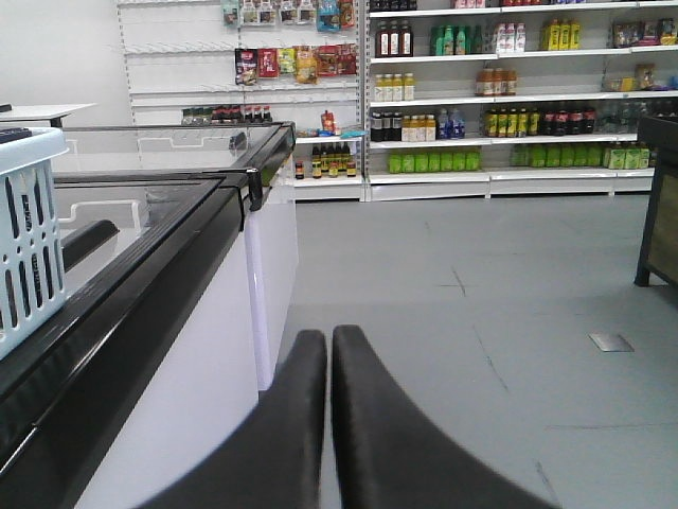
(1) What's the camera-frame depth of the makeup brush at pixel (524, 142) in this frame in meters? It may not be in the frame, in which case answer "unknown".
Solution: unknown
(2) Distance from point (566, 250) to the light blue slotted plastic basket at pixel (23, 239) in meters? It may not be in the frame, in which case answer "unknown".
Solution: Roughly 2.91 m in a straight line.
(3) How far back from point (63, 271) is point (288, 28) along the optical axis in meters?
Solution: My estimate is 3.51 m.
